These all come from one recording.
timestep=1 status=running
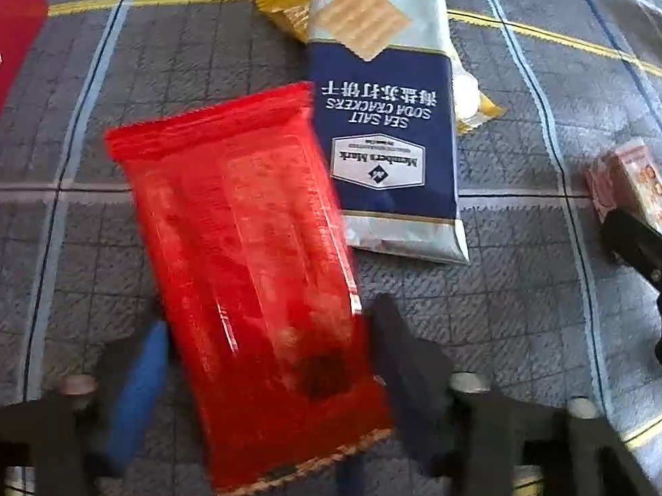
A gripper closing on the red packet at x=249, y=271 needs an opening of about 4.9 cm.
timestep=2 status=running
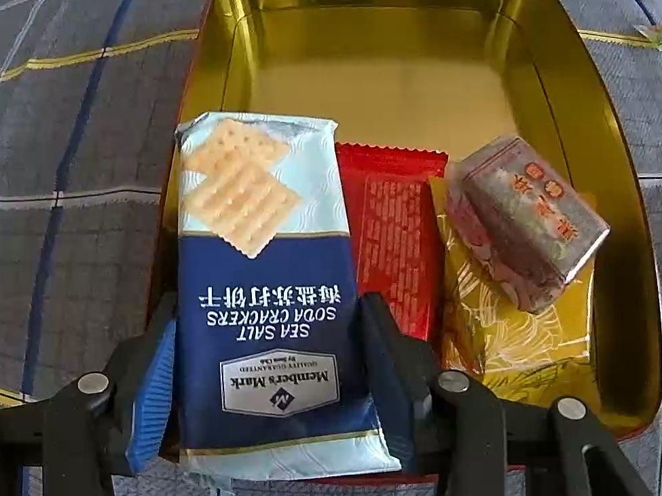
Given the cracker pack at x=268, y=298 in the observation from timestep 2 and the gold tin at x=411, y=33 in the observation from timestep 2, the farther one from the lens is the gold tin.
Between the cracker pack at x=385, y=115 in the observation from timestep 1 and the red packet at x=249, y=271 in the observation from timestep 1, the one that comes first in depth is the red packet.
